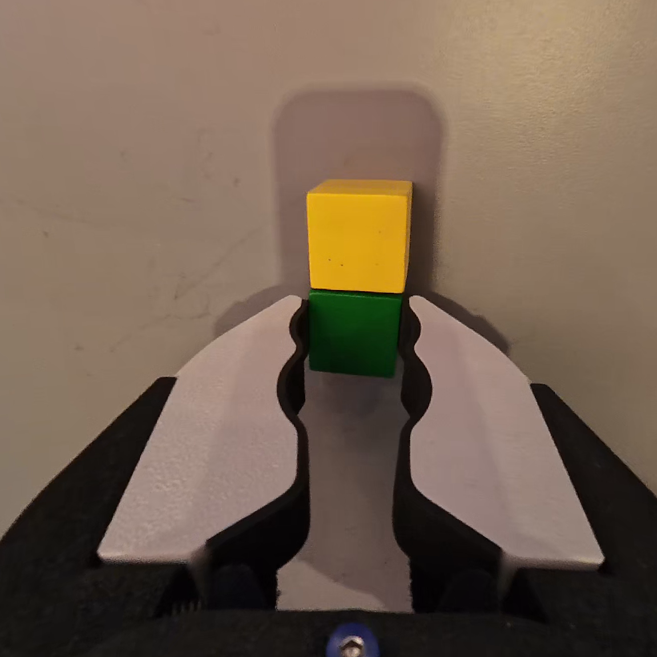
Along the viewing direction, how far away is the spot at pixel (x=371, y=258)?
The depth is 11.5 cm.
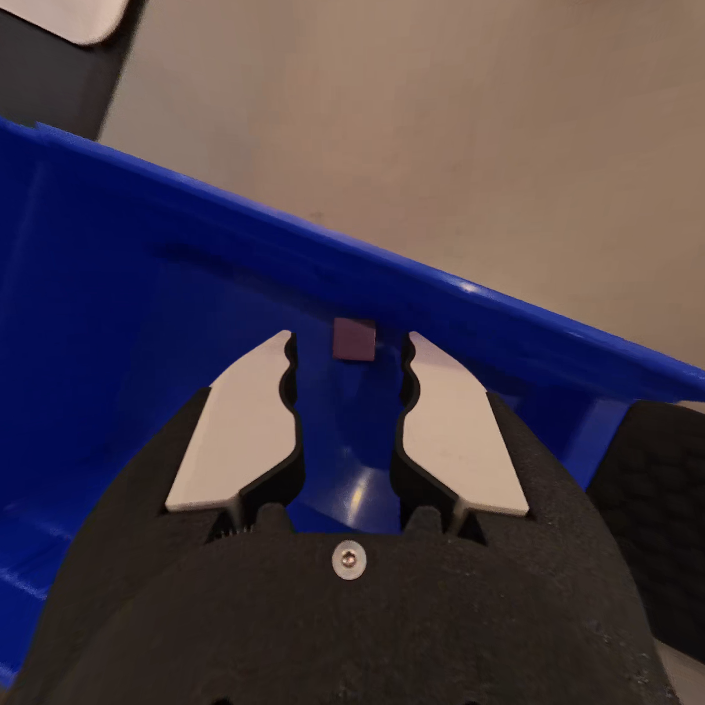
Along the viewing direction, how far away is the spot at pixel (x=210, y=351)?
The depth is 20.9 cm.
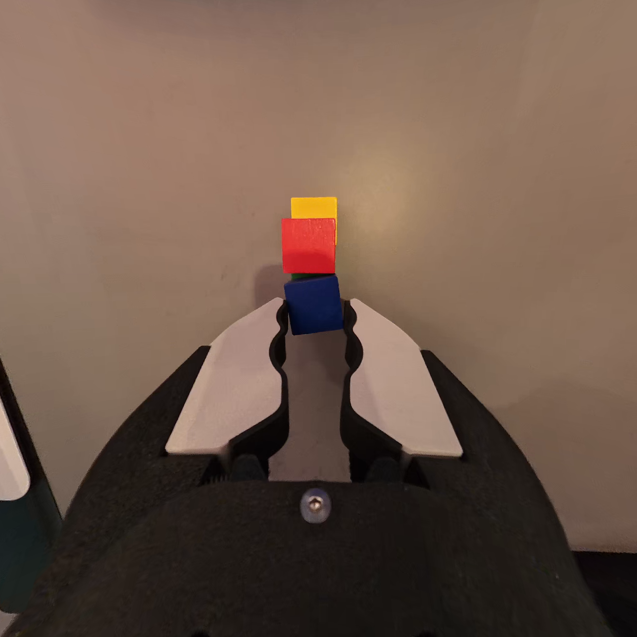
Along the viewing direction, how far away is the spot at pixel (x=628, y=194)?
The depth is 15.5 cm.
